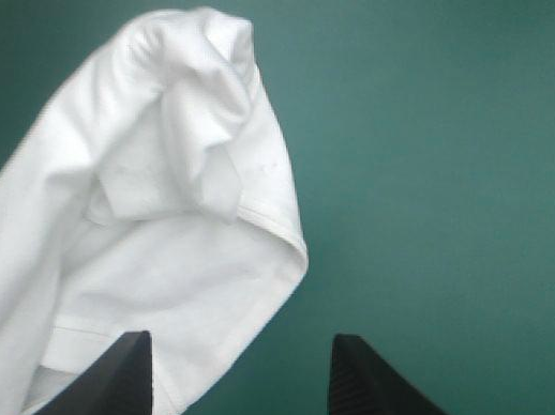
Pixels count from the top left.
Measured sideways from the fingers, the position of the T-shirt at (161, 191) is 0.031 meters to the left.
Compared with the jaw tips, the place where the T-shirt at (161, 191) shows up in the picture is higher.
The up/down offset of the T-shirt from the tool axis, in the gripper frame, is 0.015 meters up.
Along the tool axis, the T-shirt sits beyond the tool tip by 0.095 meters.
